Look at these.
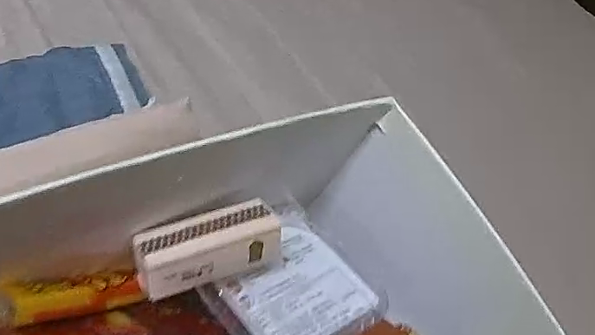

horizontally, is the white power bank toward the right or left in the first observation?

left

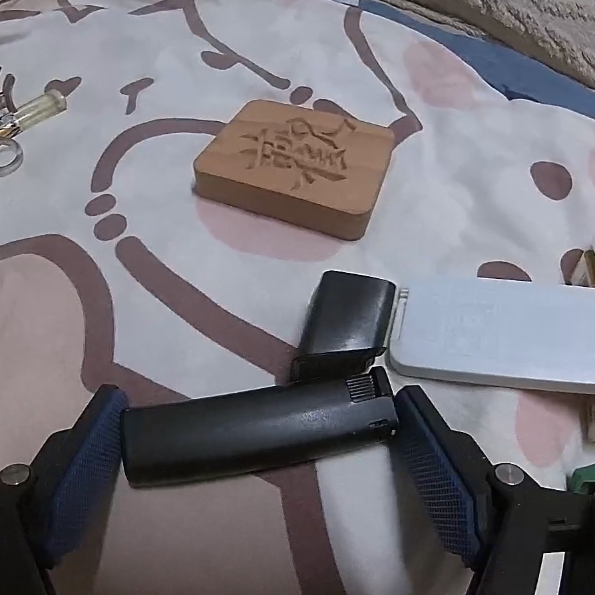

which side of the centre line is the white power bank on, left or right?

right

